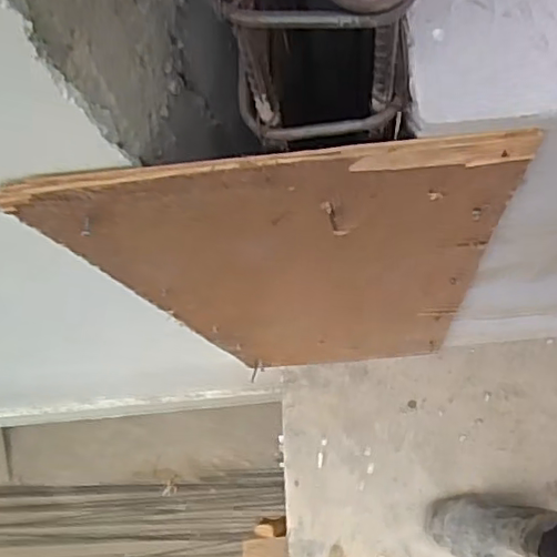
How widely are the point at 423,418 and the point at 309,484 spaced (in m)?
0.227

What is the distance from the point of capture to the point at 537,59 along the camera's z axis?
36.2 centimetres

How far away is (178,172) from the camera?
15.75 inches

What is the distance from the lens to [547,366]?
3.849 feet

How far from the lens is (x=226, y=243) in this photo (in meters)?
0.526

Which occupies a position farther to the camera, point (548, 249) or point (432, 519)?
point (432, 519)

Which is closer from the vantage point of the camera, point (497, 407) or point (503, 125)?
point (503, 125)

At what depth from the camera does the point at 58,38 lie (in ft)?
1.073

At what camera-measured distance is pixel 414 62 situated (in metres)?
0.372

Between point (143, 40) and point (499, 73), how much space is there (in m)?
0.217

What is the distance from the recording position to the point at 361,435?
1.136 metres

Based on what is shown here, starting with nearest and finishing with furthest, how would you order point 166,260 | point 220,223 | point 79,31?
point 79,31, point 220,223, point 166,260

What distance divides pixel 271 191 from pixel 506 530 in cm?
78.8

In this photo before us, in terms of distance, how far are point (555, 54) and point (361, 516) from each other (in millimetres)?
921

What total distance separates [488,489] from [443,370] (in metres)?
0.219

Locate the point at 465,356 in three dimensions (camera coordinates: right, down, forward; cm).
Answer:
(34.2, 14.3, 117.5)

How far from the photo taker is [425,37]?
14.77 inches

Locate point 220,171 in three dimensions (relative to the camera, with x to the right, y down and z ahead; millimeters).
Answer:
(-32, -62, 399)

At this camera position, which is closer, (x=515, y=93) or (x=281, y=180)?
(x=515, y=93)

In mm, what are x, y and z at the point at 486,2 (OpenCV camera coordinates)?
(120, -158, 374)

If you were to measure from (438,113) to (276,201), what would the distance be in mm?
128

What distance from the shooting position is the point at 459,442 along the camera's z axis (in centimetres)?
111.4

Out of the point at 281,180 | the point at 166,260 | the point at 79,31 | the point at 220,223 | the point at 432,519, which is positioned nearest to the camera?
the point at 79,31
